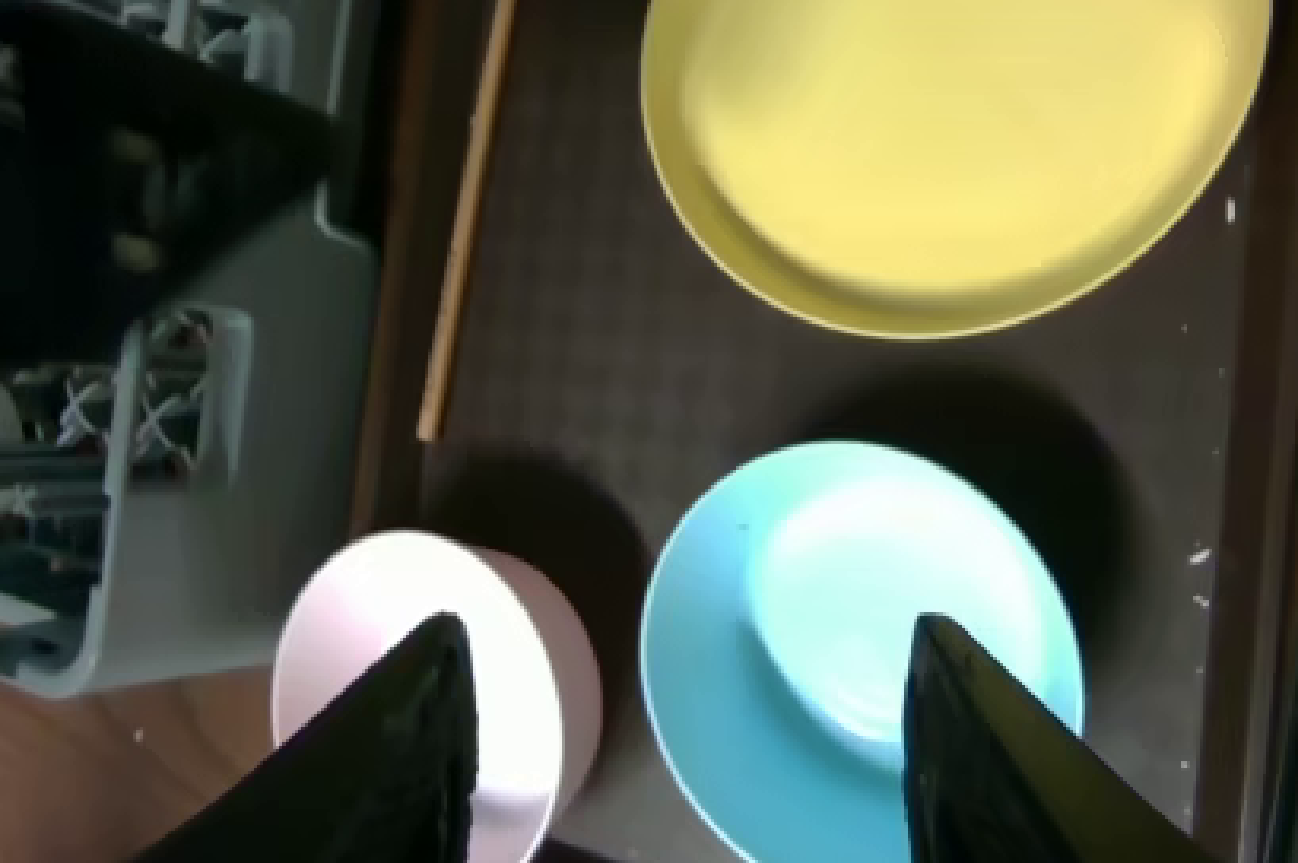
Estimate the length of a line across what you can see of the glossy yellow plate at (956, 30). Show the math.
Physical size ≈ 18.4 cm
Edge pixels: (645, 49), (1264, 49)
Apparent size = 1264 − 645 = 619 px
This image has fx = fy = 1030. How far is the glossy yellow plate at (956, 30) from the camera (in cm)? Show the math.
Depth = focal length × physical size ÷ apparent size = 1030 × 18.4 ÷ 619 = 30.6 cm
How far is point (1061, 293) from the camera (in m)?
0.284
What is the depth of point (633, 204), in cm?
36.5
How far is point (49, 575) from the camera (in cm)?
44.3
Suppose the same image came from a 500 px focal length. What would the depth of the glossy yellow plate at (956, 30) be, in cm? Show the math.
Depth = focal length × physical size ÷ apparent size = 500 × 18.4 ÷ 619 = 14.9 cm
